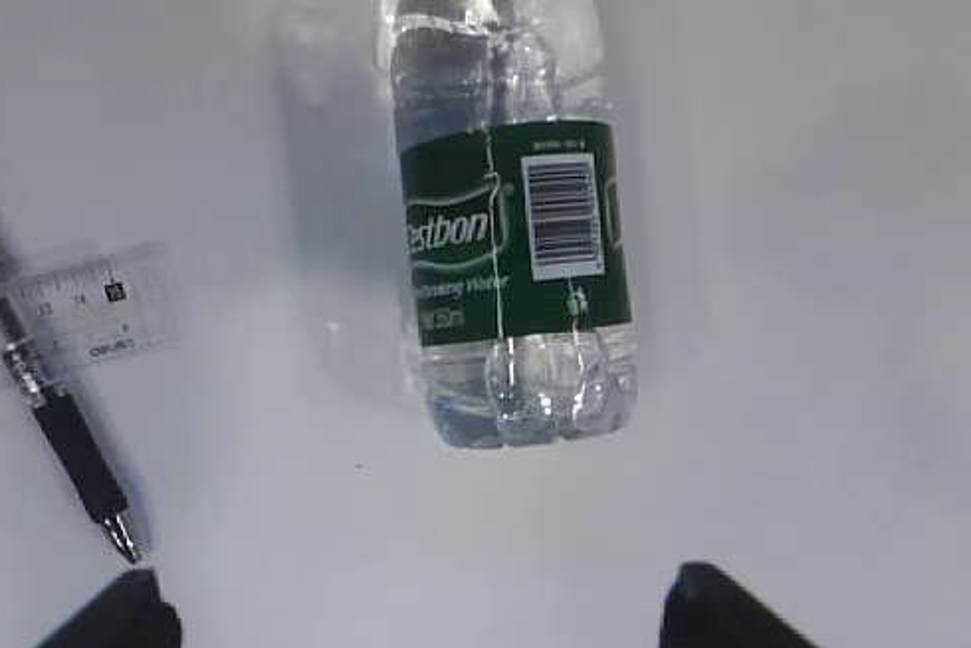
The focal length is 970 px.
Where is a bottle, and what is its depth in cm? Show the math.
Position in the image: (504, 131)
Opposite edges: (406, 206), (615, 184)
Apparent size = sqrt((615 - 406)^2 + (206 - 184)^2) = 210 px
Real size: about 5.5 cm
Distance = focal length * real size / apparent size = 970 * 5.5 / 210 = 25.4 cm
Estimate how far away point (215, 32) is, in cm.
29.2
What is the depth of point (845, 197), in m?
0.315
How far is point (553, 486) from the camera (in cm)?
31.1
